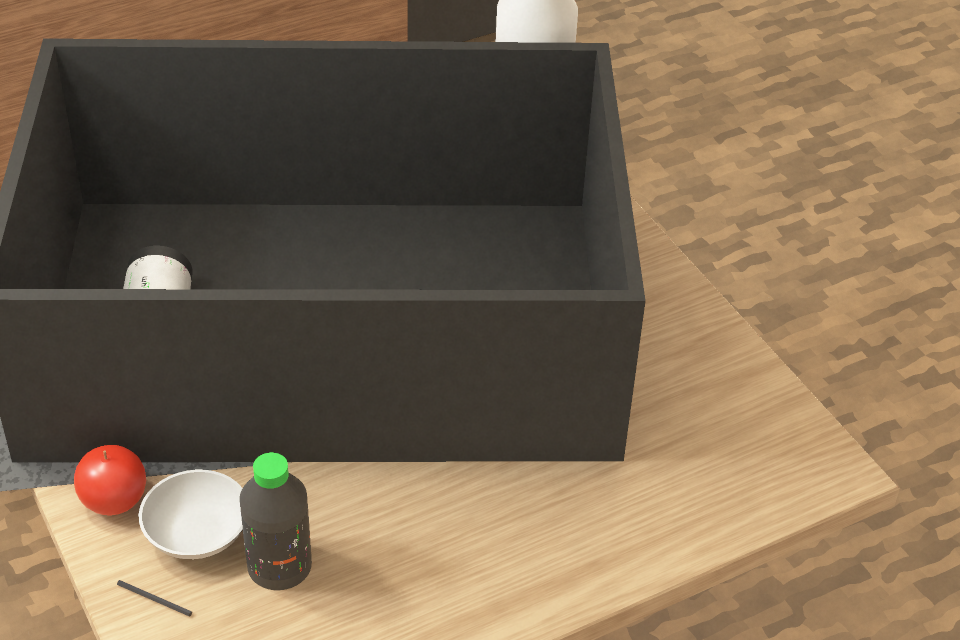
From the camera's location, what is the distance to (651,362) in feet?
5.69

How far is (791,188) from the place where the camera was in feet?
9.77

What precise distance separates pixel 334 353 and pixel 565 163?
0.47 meters

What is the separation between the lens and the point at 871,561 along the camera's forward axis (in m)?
2.38

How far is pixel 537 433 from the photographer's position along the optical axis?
63.05 inches

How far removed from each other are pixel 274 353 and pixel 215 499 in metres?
0.17

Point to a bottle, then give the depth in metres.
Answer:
(275, 525), 1.445 metres

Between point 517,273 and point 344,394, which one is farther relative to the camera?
point 517,273

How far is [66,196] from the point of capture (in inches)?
70.64

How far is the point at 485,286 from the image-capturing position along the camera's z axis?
180.5 cm

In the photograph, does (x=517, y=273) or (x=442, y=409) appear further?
(x=517, y=273)

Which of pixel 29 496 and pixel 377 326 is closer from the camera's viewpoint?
pixel 377 326

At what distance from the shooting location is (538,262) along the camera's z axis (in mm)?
1836

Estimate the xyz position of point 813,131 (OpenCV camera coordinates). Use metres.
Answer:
(0.627, -0.354, 3.100)

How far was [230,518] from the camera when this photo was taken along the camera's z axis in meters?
1.56

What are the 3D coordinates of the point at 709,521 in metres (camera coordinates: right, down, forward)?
(0.220, 0.193, 1.583)

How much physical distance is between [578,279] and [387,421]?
33.8 centimetres

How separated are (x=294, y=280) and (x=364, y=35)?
684mm
